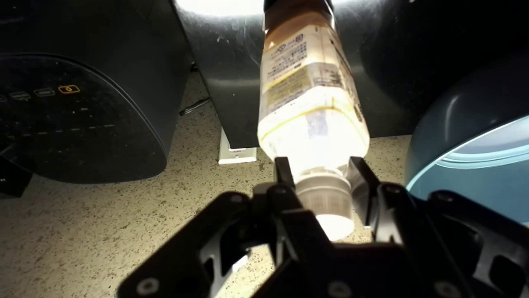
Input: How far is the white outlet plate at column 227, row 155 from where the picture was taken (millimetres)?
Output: about 546 mm
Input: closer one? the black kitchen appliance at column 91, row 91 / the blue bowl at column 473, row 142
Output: the black kitchen appliance
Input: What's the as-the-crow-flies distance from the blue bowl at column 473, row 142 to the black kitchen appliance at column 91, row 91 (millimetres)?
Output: about 497 mm
